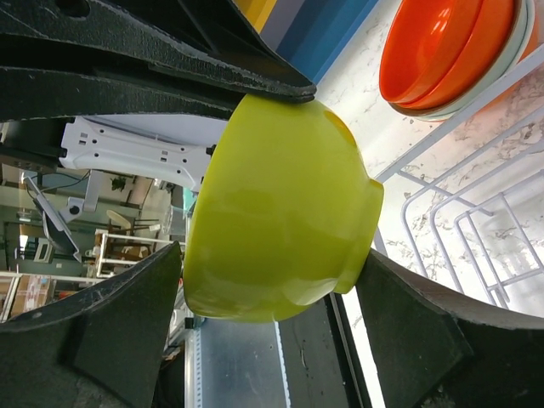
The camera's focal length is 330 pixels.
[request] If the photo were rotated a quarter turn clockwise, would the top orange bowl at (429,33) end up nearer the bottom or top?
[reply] Bottom
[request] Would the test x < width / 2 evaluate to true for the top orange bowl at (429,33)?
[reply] No
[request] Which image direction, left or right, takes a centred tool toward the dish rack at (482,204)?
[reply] Right
